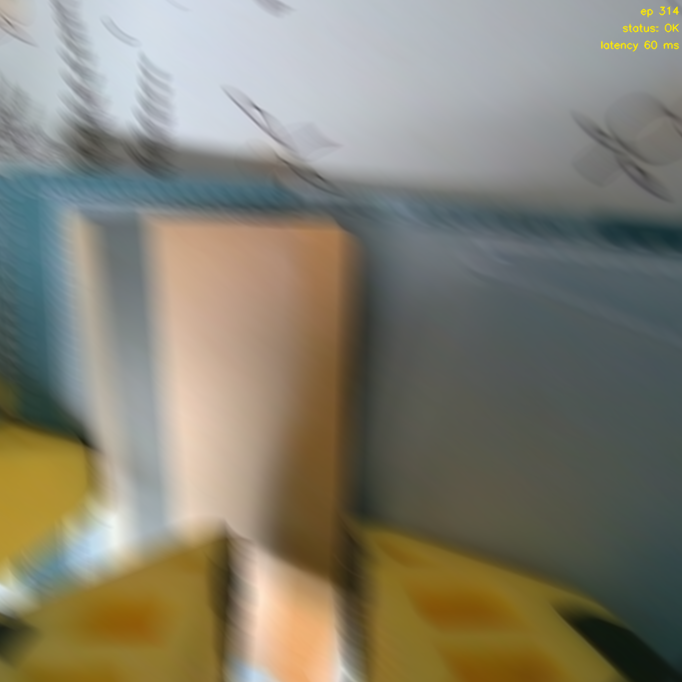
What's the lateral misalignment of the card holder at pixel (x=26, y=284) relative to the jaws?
Left 5.2 cm.
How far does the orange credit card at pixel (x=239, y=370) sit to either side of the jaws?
Left 0.8 cm.
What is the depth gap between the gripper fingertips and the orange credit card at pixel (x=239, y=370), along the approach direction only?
0.9 cm.
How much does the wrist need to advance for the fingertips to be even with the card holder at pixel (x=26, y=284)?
3.5 cm.
